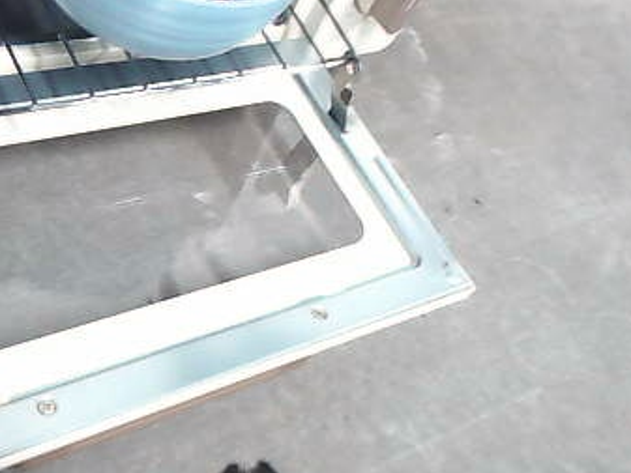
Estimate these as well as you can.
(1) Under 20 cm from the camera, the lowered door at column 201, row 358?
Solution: No
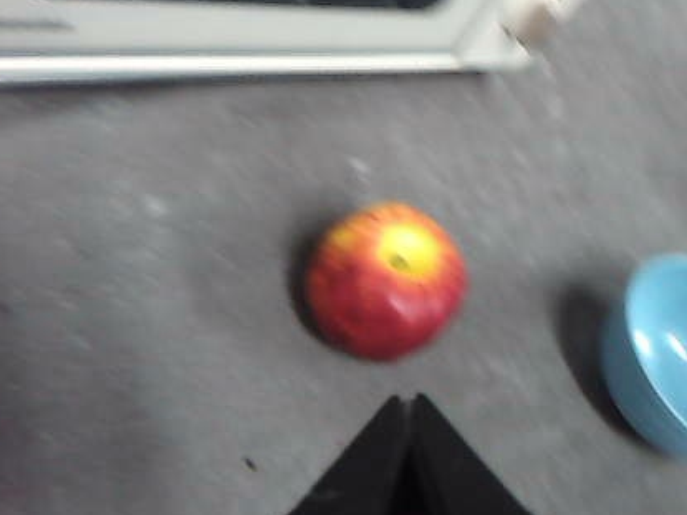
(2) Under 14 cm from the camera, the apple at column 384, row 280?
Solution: No
